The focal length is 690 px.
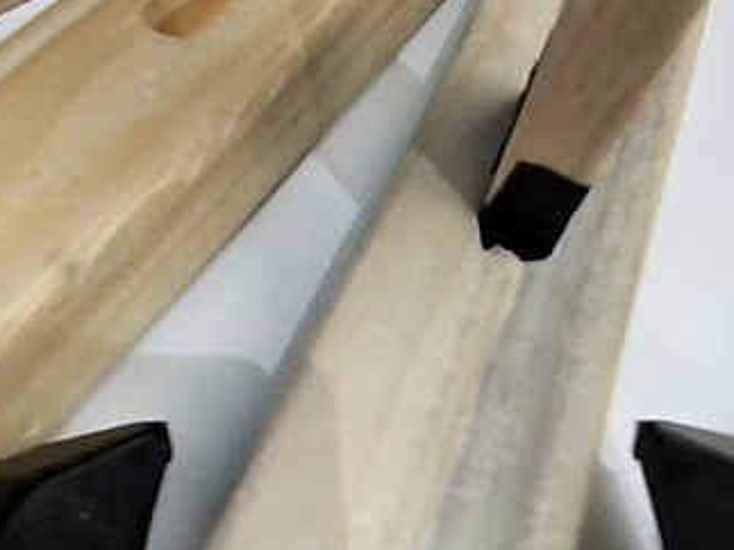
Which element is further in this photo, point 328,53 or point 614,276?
point 328,53

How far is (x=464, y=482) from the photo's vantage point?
7.8 cm

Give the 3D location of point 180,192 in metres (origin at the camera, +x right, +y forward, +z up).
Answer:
(-0.026, 0.105, 0.011)

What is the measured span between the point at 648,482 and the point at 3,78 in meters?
0.109

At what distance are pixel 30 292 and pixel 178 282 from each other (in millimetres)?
26

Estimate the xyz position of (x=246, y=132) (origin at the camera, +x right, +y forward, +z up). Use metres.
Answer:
(-0.018, 0.114, 0.021)

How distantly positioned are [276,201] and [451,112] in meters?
0.037

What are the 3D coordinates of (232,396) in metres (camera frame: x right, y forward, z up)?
(-0.021, 0.107, -0.019)

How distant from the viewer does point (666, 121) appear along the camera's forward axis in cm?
12.0

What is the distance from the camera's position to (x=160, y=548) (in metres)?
0.093

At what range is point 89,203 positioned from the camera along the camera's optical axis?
0.326 ft

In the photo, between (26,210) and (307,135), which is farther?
(307,135)

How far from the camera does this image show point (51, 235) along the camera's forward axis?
0.316 feet

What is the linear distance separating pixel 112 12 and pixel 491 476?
0.094 meters

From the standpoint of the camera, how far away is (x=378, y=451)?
0.081 metres

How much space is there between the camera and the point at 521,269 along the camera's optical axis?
0.307 feet

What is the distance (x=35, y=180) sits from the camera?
10.1 cm

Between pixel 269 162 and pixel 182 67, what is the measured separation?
19mm

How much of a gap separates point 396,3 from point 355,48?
1.5 centimetres

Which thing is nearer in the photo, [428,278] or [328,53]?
[428,278]

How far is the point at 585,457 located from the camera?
82 millimetres
